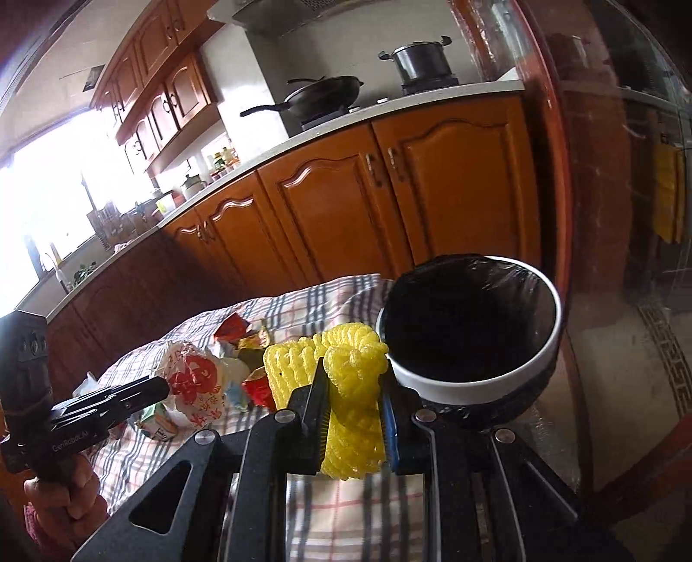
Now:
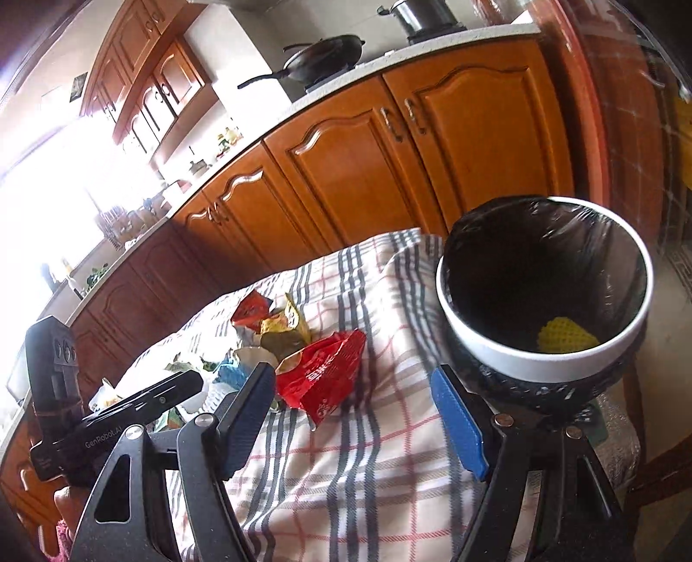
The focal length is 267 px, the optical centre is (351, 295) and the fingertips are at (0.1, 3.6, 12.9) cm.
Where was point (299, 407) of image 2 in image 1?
[263, 404]
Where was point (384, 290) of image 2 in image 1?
[338, 325]
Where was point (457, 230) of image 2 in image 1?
[404, 280]
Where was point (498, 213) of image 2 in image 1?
[442, 267]
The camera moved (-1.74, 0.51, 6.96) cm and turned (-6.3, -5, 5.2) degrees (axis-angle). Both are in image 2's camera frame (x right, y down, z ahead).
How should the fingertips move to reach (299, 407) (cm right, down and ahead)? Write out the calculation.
Match in image 1: (263, 404)
Lens distortion: too large to triangulate
Estimated depth ≈ 17.3 cm
Right of the camera ≈ -3.7 cm
Down from the camera ≈ 7.8 cm
From the fingertips = (right, down, depth) - fingertips = (-3.7, 7.8, 17.3) - (0.1, 3.6, 12.9) = (-3.8, 4.2, 4.4) cm
Would closing now pinch that exact spot? no
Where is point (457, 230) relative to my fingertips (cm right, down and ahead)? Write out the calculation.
Match in image 1: (404, 280)
Lens distortion: too large to triangulate
Estimated depth ≈ 24.0 cm
Right of the camera ≈ 10.3 cm
Down from the camera ≈ -6.4 cm
From the fingertips = (right, down, depth) - fingertips = (10.3, -6.4, 24.0) - (0.1, 3.6, 12.9) = (10.2, -10.0, 11.1) cm
Would closing now pinch that exact spot? no
